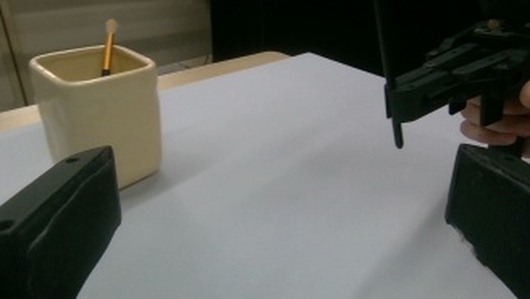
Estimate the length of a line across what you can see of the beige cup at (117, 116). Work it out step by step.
Real size ≈ 9.5 cm
Edge pixels: (43, 125), (159, 111)
Apparent size = √((159 − 43)² + (125 − 111)²) = 117 px
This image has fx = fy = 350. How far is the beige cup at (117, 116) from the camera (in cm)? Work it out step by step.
Depth = focal length × real size / apparent size = 350 × 9.5 / 117 = 28.4 cm
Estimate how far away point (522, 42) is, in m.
0.225
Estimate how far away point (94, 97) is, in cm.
25.7
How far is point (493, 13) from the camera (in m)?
0.244
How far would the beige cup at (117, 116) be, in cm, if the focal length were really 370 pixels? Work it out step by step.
Depth = focal length × real size / apparent size = 370 × 9.5 / 117 = 30.0 cm
